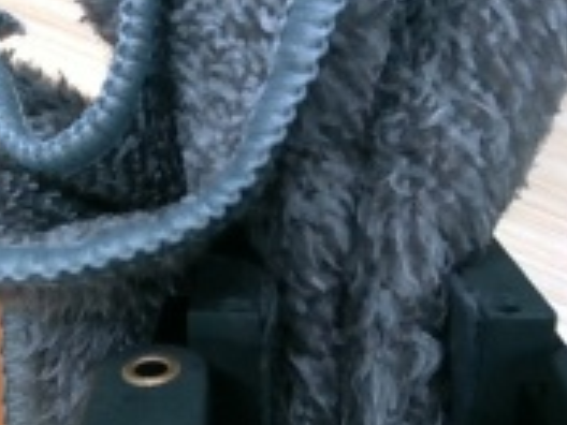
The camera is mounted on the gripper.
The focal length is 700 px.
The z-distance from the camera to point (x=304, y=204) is 8 centimeters.
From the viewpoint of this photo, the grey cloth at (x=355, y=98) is 8 centimeters away.
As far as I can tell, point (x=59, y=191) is 9 centimeters from the camera.
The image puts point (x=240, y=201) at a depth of 8 centimeters.
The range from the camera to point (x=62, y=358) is 9 centimeters.
